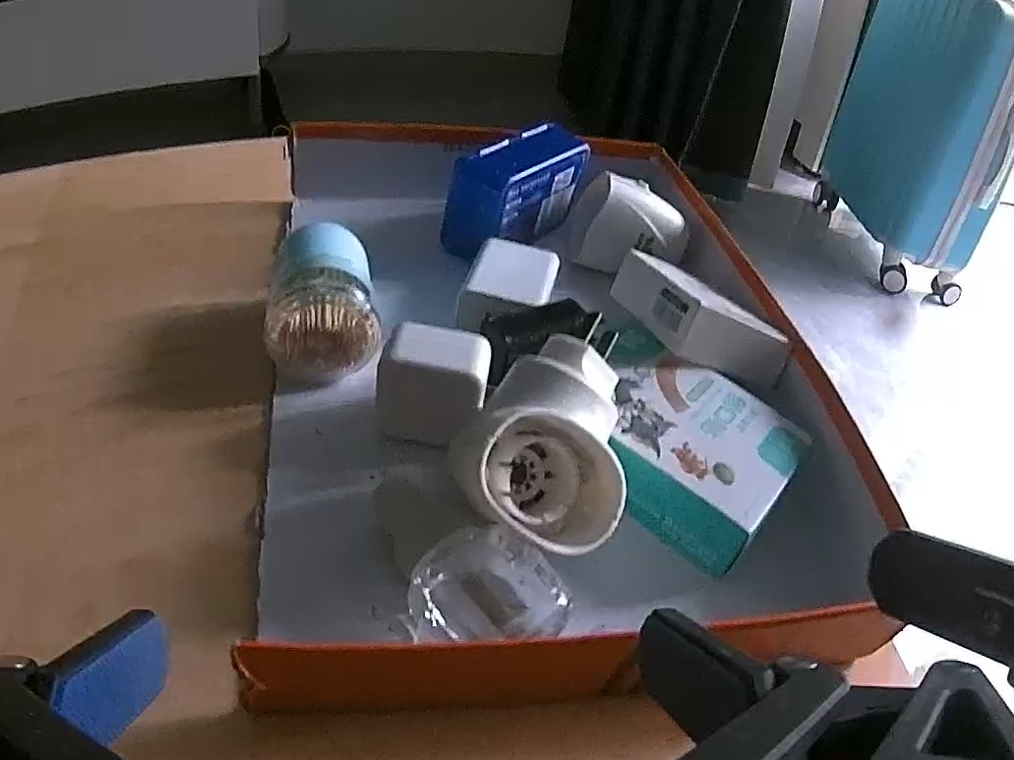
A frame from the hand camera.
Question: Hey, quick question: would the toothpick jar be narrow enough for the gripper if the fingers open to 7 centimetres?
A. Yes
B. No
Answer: A. Yes

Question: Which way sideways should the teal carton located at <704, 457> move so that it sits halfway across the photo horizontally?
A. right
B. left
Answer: B. left

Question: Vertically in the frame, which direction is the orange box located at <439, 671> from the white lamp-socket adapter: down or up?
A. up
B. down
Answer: B. down

